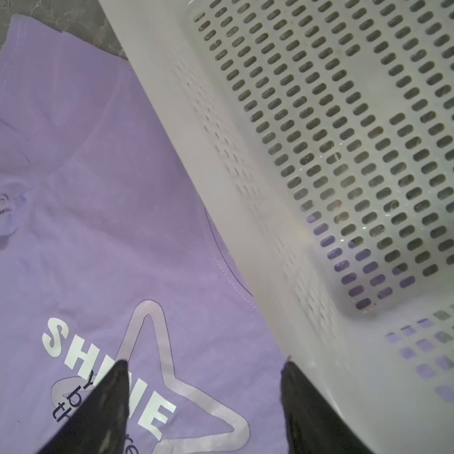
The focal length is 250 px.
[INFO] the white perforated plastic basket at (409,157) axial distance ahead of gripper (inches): 4.5
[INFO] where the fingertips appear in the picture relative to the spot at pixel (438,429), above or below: above
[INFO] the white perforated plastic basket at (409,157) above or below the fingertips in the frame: above
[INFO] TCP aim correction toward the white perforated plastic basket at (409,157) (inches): right by 5.6 / up by 1.9
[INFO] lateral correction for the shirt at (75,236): left
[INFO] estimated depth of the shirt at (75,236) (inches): 9.5
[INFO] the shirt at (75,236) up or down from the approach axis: down
